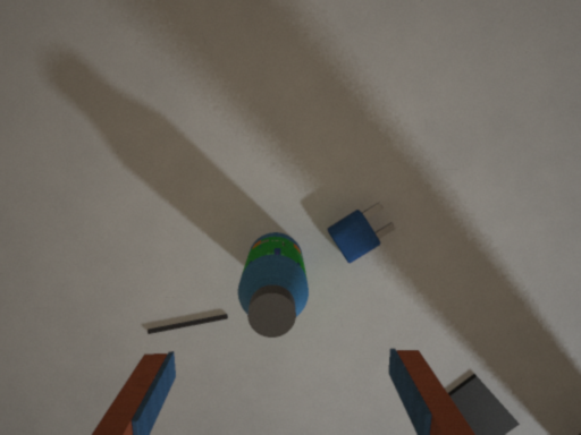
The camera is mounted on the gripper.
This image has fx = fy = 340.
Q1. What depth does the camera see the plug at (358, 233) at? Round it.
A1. 29 centimeters

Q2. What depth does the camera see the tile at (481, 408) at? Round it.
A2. 35 centimeters

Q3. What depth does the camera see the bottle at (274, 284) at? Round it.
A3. 22 centimeters

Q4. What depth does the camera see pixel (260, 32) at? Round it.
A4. 28 centimeters

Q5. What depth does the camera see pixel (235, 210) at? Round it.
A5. 31 centimeters

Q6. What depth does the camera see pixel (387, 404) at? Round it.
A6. 35 centimeters

